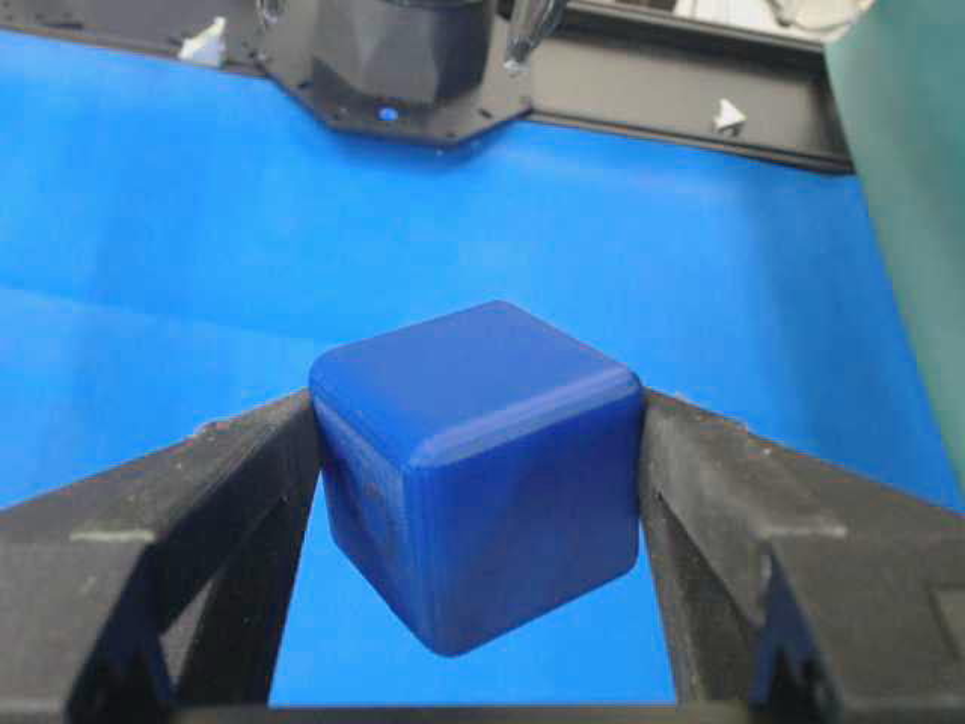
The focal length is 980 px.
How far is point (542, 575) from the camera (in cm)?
14.2
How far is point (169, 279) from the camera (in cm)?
56.3
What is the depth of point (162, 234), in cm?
58.2
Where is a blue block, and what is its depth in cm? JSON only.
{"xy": [475, 469], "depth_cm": 12.5}
